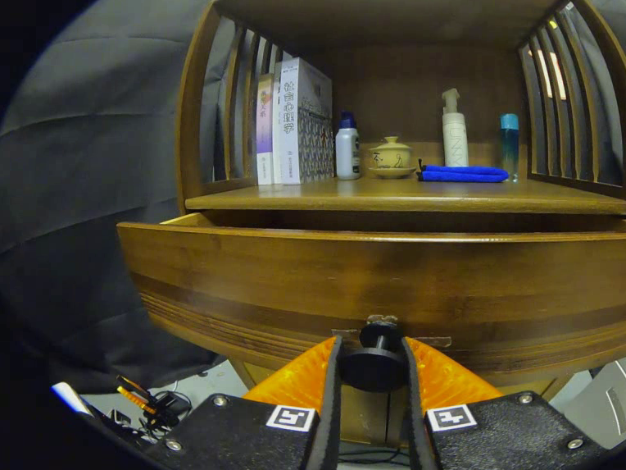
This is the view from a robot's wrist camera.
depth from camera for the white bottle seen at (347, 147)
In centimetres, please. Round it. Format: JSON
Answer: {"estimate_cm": 44}
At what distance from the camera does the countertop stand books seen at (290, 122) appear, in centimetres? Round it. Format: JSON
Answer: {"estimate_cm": 39}
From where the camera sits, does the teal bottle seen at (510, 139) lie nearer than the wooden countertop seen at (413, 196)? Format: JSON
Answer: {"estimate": false}
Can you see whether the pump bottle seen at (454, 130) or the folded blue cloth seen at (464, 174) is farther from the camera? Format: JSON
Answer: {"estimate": "pump bottle"}
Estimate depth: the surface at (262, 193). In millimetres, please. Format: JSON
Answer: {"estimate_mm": 321}
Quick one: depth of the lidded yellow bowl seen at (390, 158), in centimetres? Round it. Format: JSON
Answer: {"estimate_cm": 42}
